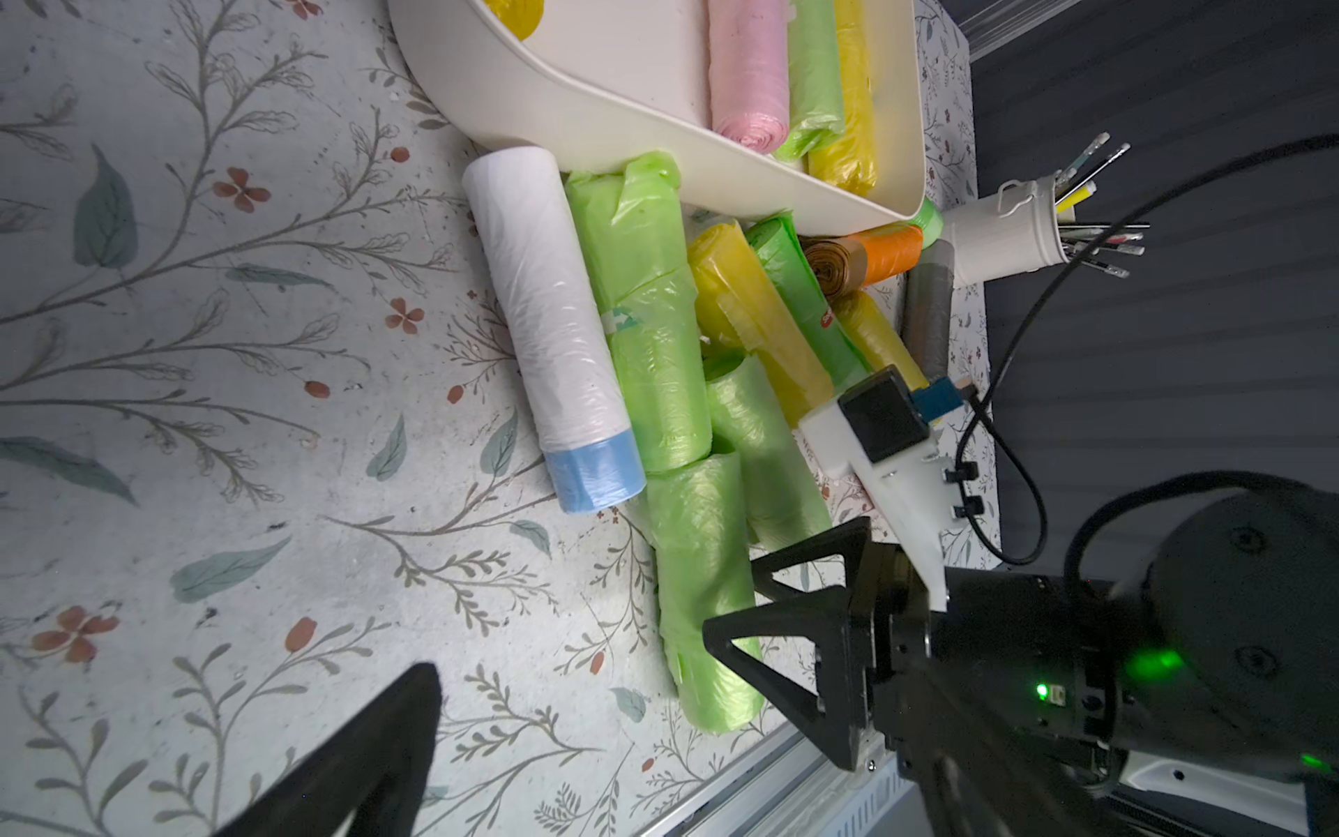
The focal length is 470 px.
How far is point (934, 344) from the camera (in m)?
0.461
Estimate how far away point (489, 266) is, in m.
0.204
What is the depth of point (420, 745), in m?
0.088
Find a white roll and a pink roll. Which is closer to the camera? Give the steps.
White roll: at (513, 184), depth ~ 18.8 cm
Pink roll: at (750, 74), depth ~ 28.8 cm
Depths: 18.8 < 28.8
Answer: white roll
